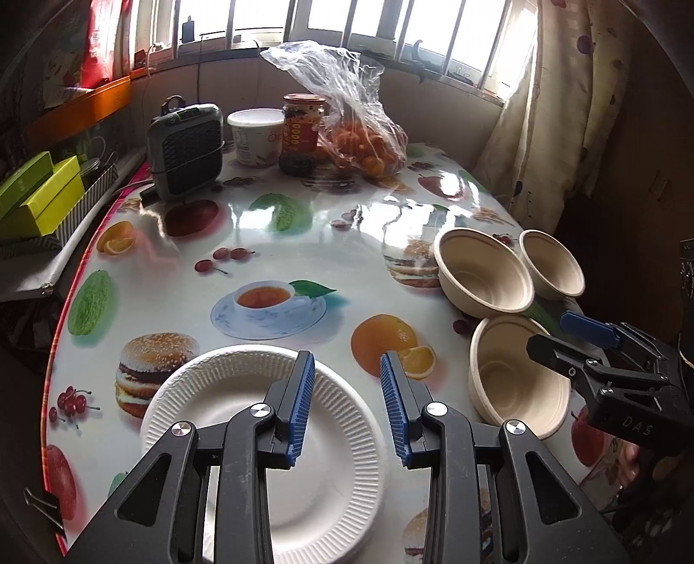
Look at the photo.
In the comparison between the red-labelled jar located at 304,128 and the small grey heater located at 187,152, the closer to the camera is the small grey heater.
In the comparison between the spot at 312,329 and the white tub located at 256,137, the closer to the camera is the spot at 312,329.
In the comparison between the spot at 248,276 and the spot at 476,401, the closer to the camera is the spot at 476,401.
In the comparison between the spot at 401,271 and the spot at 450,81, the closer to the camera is the spot at 401,271.
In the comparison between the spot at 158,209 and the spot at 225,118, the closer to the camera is the spot at 158,209.
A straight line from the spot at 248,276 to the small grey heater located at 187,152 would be 8.2 in long.
